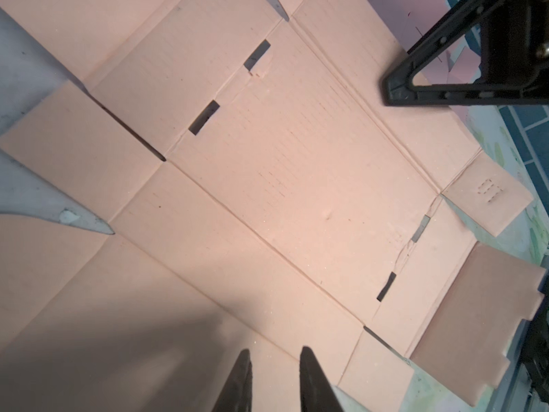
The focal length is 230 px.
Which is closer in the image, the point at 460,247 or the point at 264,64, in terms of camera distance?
the point at 264,64

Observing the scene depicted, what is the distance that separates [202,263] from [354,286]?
94 millimetres

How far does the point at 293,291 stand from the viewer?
0.128 metres

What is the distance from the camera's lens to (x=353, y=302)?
14.1 cm

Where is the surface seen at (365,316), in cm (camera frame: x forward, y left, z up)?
(14.3, -5.8, -6.6)

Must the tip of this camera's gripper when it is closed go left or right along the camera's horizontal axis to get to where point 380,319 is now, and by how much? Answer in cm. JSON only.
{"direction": "right", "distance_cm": 7.1}

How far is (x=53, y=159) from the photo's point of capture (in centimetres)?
10.0

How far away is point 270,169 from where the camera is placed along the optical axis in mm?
132

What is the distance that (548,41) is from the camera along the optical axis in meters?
0.118

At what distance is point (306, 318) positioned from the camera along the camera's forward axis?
5.06 inches

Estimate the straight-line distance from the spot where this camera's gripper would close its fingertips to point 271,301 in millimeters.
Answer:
34

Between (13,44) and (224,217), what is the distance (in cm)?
11.7

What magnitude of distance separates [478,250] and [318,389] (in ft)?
0.588

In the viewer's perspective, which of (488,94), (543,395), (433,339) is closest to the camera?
(488,94)

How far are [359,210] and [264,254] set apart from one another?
0.224 ft

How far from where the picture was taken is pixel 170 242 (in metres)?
0.110

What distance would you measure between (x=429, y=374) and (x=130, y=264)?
0.646 ft

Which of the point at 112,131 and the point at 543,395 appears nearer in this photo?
the point at 112,131

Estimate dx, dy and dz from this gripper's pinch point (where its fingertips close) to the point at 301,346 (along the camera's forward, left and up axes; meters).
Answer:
(0.035, -0.016, -0.016)

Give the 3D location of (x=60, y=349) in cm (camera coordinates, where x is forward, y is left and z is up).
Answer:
(8.4, 8.1, -5.1)

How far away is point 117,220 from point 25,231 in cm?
3.0

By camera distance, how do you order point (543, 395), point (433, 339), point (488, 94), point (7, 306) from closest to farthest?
point (7, 306)
point (488, 94)
point (433, 339)
point (543, 395)

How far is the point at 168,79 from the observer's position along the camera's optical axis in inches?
4.74

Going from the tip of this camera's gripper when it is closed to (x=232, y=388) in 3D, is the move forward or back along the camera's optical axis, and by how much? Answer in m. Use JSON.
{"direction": "back", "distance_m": 0.022}

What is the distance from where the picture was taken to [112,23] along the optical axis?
114 mm

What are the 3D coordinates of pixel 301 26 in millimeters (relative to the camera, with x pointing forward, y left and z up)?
(145, -16, 98)

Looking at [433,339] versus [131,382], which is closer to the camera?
[131,382]
